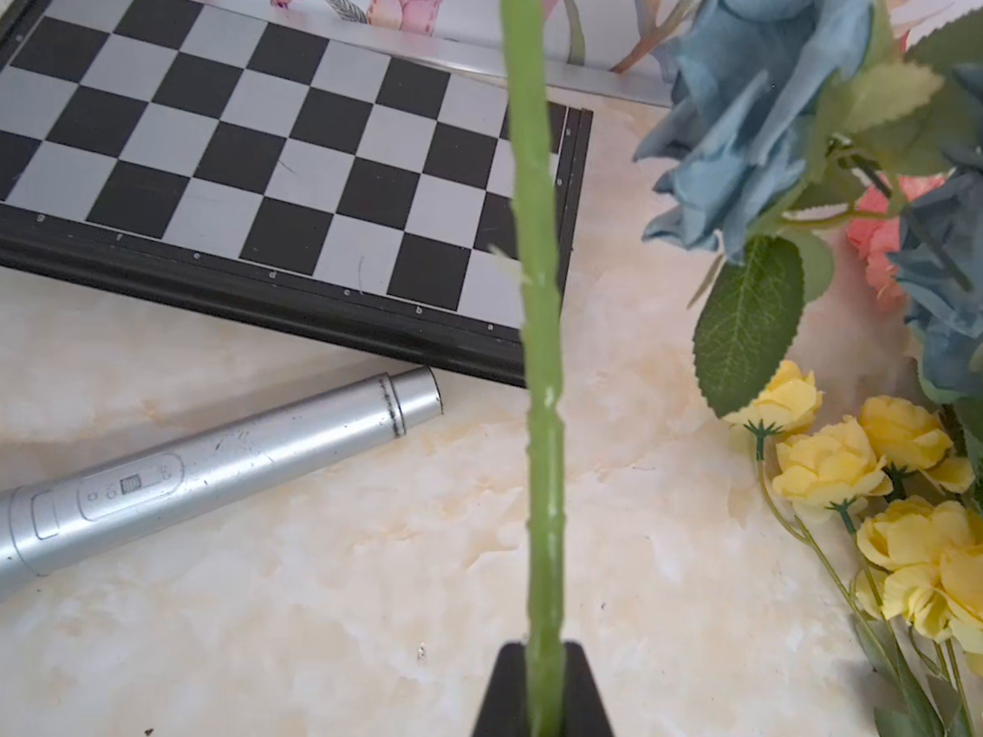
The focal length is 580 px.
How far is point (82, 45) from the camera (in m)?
0.307
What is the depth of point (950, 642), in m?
0.285
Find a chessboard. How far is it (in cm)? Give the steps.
Position in the image: (179, 153)
Edges: (191, 307), (259, 19)
Apparent span = sqrt((259 - 191)^2 + (307 - 19)^2) = 296 px
True span ≈ 15.9 cm
Distance from the camera = focal length * true span / apparent span = 580 * 15.9 / 296 = 31.2 cm
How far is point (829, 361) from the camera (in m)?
0.359
